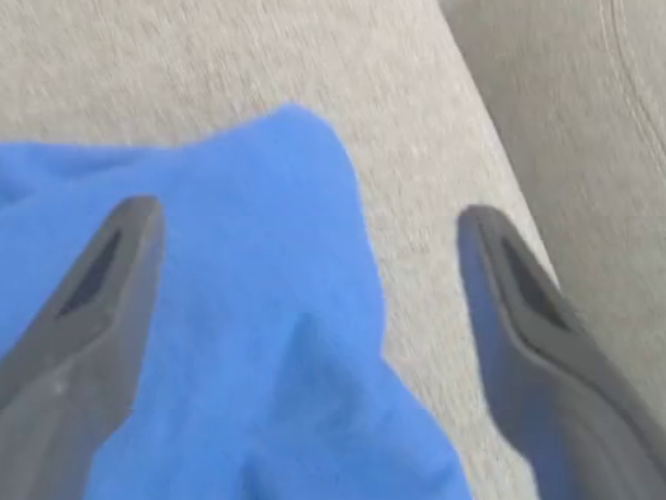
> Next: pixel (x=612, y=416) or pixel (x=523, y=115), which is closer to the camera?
pixel (x=612, y=416)
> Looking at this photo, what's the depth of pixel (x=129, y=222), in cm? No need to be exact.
10 cm
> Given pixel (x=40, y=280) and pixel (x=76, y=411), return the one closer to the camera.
pixel (x=76, y=411)
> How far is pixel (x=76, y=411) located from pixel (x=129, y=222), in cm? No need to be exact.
3 cm
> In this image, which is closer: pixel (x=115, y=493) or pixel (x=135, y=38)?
pixel (x=115, y=493)
